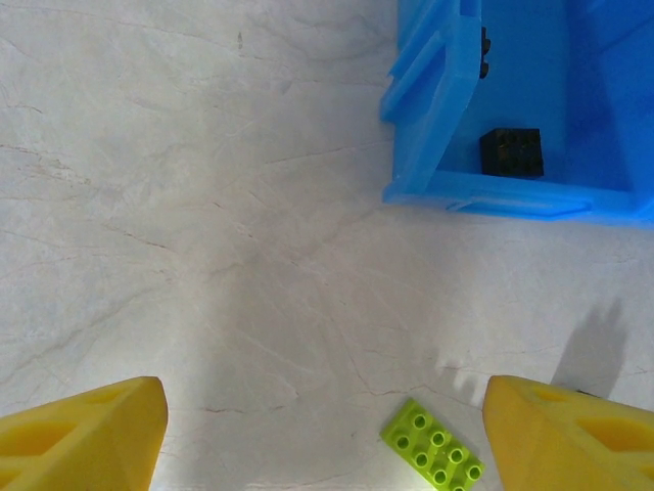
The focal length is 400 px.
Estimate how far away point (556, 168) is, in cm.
28.0
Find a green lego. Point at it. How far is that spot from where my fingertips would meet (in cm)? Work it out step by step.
Where the fingertips would meet: at (324, 398), depth ≈ 9.3 cm
Green lego: at (419, 439), depth ≈ 24.6 cm
Ahead = object depth - fingertip depth = 24.6 - 9.3 = 15.3 cm
Right of the fingertips ≈ 6.0 cm
Down from the fingertips ≈ 8.4 cm
Straight-line distance = √(ahead² + right² + down²) = √(15.3² + 6.0² + 8.4²) = 18.5 cm
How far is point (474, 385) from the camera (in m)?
0.26
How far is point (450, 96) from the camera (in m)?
0.16
